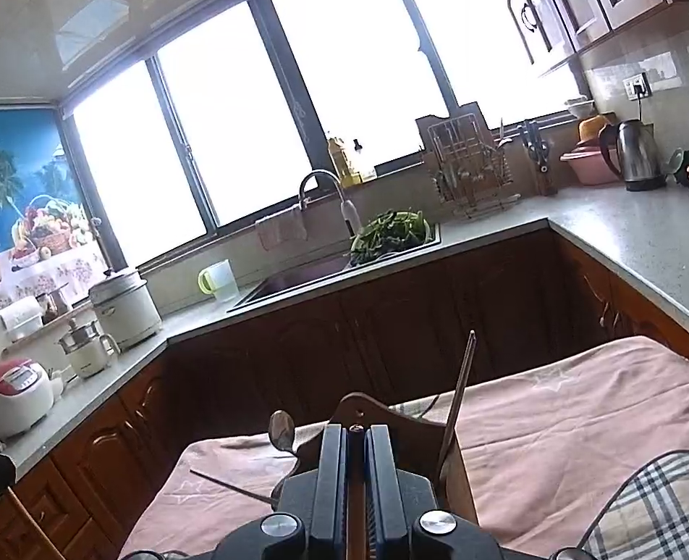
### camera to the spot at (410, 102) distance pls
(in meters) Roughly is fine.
Estimated at 1.93 meters.

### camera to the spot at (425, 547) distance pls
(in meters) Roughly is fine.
Estimated at 0.07 meters.

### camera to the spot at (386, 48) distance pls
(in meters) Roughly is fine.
Estimated at 1.89 meters.

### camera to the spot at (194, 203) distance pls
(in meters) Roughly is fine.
Estimated at 2.25 meters.

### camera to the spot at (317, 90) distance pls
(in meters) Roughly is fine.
Estimated at 2.00 meters.

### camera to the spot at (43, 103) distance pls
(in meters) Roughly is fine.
Estimated at 2.04 meters.

